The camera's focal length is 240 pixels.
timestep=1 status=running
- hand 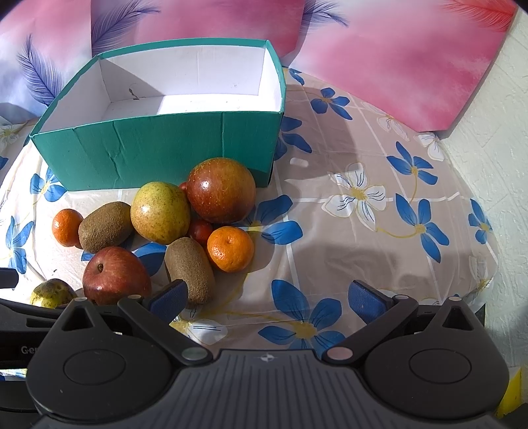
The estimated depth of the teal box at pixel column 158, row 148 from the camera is 0.220 m.
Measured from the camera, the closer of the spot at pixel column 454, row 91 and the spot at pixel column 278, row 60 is the spot at pixel column 278, row 60.
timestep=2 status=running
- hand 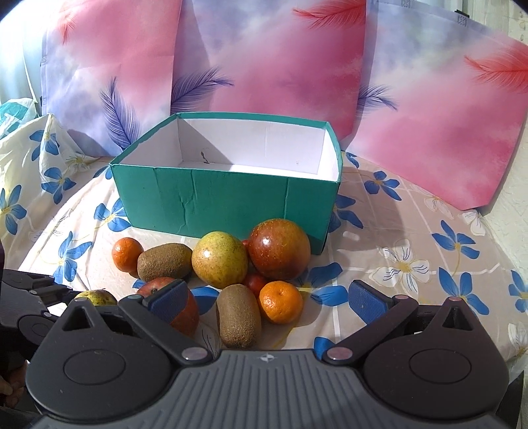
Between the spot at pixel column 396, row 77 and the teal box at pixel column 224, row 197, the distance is 0.441 m.
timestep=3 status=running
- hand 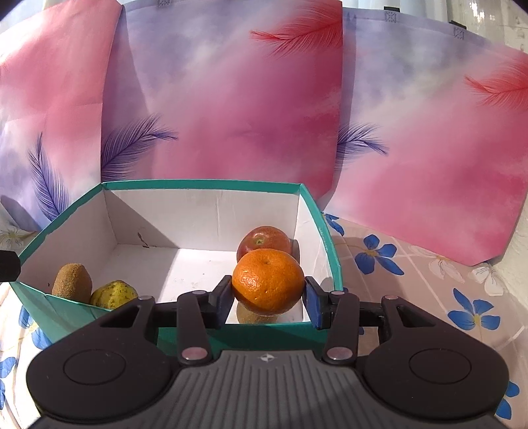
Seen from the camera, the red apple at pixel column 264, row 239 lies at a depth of 0.293 m.
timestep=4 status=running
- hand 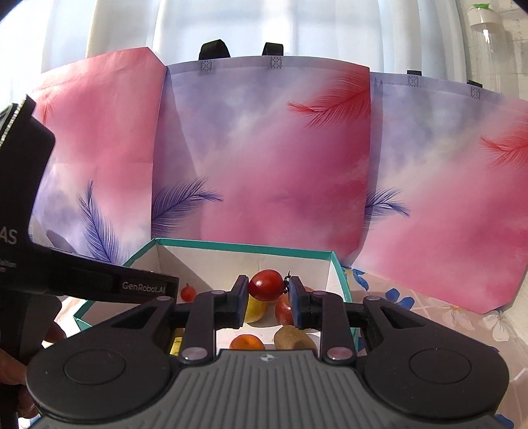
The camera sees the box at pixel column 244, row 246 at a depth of 0.362 m.
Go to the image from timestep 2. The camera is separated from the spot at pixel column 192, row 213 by 0.295 m.
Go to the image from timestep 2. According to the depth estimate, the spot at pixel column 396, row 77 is 0.398 m from the camera.
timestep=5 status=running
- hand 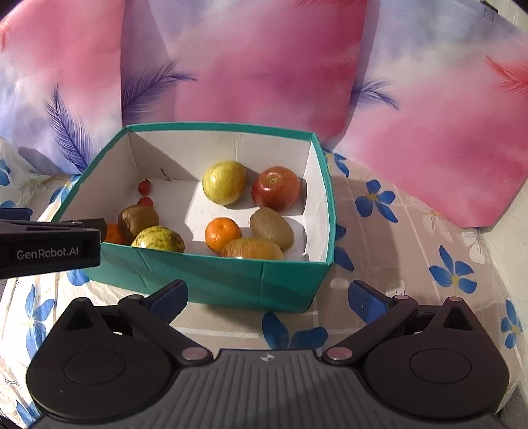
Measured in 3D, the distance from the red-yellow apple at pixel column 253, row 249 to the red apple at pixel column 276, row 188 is 0.117 m.
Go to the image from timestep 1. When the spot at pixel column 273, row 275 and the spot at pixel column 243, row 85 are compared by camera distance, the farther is the spot at pixel column 243, row 85.
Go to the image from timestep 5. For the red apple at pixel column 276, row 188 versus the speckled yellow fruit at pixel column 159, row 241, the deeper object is the red apple.
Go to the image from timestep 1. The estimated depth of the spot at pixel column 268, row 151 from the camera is 0.244 m.
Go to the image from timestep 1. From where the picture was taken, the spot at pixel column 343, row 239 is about 0.275 m away.
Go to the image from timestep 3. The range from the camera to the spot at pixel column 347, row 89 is 0.360 m.
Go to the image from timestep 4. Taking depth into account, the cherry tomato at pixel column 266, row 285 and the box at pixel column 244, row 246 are 0.229 m apart.
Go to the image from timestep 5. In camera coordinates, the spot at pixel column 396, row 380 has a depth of 0.042 m.
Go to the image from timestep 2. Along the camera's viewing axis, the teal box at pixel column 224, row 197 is 0.271 m out.
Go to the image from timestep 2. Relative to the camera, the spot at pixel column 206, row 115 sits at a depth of 0.413 m.
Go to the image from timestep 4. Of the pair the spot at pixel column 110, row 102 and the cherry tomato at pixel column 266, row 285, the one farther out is the spot at pixel column 110, row 102.
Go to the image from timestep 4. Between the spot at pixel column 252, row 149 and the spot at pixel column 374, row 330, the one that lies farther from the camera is the spot at pixel column 252, row 149.
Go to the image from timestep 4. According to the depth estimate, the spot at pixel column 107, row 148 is 0.378 m from the camera.
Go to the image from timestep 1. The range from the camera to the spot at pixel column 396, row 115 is 0.422 m.
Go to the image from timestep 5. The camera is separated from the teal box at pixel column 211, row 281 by 0.210 m.
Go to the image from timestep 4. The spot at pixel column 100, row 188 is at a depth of 0.398 m.
